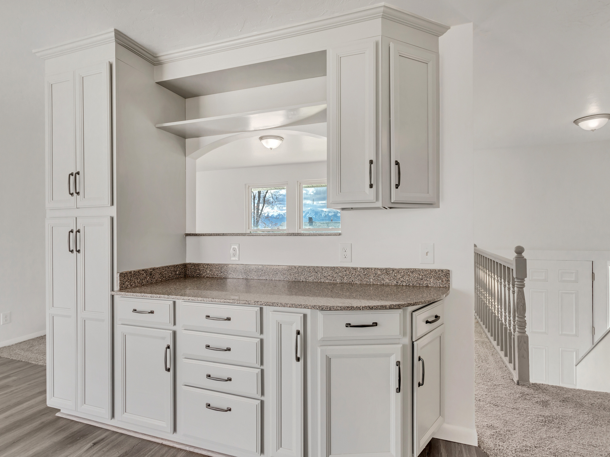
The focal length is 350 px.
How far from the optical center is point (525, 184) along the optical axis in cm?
491

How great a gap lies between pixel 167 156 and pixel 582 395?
3.56 meters

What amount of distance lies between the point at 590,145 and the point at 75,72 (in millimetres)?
5891

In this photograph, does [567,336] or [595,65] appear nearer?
[595,65]

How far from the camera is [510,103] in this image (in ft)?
10.8

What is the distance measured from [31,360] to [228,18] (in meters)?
3.60

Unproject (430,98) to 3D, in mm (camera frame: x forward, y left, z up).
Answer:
(1998, -726, 751)

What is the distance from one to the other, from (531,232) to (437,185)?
12.3ft

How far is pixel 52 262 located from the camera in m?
2.36

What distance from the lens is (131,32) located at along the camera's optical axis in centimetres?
215

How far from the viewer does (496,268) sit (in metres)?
3.32

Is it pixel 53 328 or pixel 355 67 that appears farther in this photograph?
pixel 53 328

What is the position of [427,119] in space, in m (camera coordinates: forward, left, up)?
(1.99, -0.71, 0.63)

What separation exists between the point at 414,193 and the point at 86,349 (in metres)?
2.25

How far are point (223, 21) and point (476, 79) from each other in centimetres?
199

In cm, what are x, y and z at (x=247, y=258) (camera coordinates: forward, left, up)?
(258, 42, -23)

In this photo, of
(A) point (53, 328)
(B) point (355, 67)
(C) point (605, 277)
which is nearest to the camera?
(B) point (355, 67)

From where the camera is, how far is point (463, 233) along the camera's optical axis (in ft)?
6.67

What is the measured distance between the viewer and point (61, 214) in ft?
7.67

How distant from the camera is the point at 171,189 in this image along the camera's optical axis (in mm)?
2627

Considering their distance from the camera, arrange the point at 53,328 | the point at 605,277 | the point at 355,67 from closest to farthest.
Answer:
the point at 355,67
the point at 53,328
the point at 605,277

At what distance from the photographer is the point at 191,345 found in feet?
6.36
